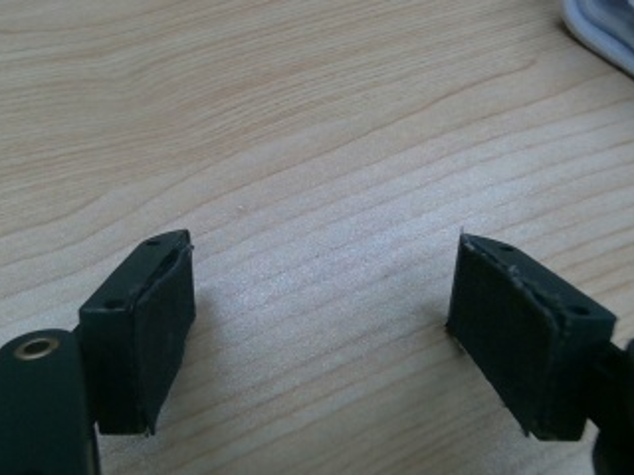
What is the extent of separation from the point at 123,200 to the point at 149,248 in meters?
0.046

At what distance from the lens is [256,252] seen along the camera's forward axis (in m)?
0.114

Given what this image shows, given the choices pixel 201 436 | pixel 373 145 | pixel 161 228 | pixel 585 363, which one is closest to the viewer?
pixel 585 363

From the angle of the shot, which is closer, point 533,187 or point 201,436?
point 201,436

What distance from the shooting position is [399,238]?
0.120 m

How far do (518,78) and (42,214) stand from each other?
0.529ft

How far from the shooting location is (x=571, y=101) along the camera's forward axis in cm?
15.2

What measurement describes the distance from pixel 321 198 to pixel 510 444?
0.075m

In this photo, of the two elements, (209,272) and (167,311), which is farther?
(209,272)

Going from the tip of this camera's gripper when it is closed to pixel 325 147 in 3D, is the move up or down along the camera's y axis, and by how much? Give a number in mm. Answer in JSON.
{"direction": "up", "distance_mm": 36}

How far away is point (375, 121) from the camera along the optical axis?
14.2 centimetres

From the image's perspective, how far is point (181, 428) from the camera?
9.1cm

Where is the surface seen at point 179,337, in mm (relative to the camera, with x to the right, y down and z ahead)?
(-26, 19, 80)

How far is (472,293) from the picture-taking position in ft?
0.283

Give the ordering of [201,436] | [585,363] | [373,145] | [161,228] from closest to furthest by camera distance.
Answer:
[585,363], [201,436], [161,228], [373,145]

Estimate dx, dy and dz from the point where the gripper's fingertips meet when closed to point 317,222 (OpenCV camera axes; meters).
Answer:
(0.000, -0.012, 0.007)

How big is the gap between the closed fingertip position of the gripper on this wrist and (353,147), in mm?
43

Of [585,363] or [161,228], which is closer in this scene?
[585,363]

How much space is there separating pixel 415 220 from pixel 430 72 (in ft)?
0.210

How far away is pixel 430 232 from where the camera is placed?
0.122 m

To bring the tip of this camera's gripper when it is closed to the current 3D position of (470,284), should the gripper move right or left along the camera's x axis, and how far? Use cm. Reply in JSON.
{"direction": "right", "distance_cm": 3.0}

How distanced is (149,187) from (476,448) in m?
0.106

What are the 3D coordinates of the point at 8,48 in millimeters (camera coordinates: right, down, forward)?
(-113, -70, 148)

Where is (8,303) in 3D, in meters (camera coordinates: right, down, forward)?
(-0.077, 0.017, 0.101)

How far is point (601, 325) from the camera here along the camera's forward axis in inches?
2.52

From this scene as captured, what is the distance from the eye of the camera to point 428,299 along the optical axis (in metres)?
0.112
